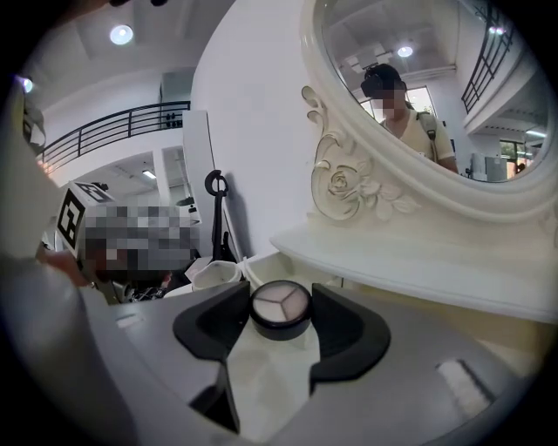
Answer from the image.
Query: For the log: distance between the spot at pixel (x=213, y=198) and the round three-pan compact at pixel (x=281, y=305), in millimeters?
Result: ~1343 millimeters
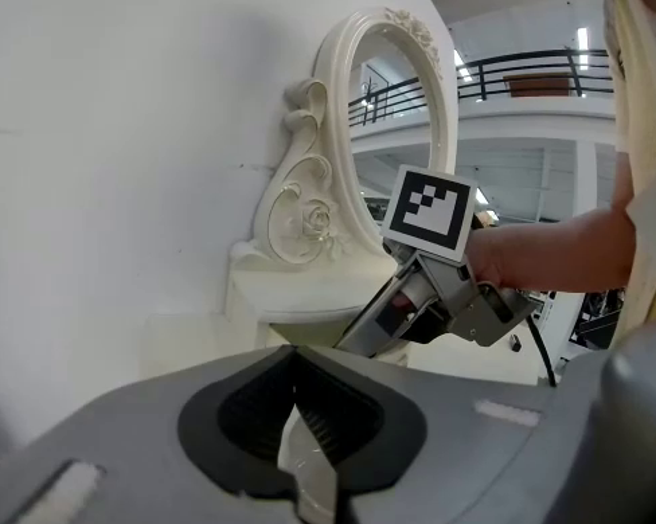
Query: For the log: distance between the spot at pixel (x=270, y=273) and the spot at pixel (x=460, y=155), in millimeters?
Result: ~3797 millimeters
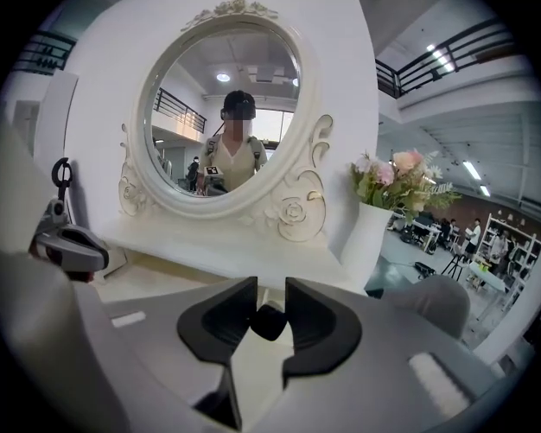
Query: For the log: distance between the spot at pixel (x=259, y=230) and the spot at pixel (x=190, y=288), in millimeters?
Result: ~223 millimeters
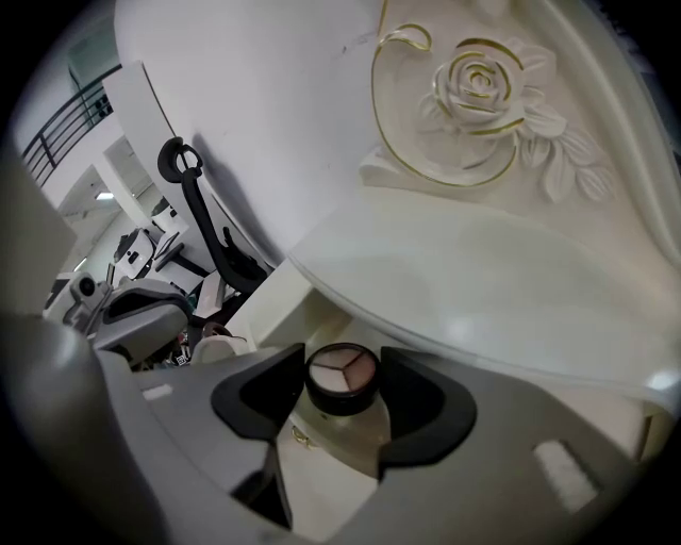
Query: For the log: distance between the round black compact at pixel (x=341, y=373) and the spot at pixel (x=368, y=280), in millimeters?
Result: ~58 millimeters
